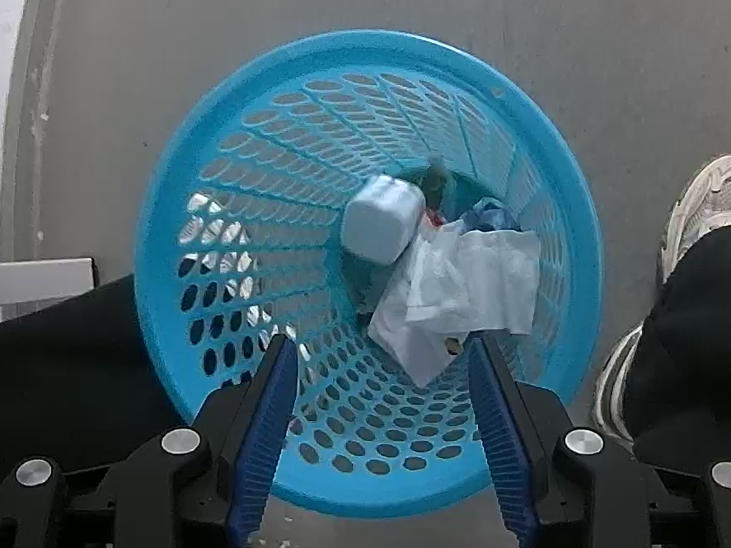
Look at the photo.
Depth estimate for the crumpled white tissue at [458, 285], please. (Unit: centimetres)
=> 38 centimetres
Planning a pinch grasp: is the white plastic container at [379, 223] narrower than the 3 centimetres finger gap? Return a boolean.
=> false
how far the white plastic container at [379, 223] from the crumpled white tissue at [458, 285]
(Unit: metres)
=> 0.08 metres
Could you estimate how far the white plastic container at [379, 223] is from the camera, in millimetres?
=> 412 millimetres
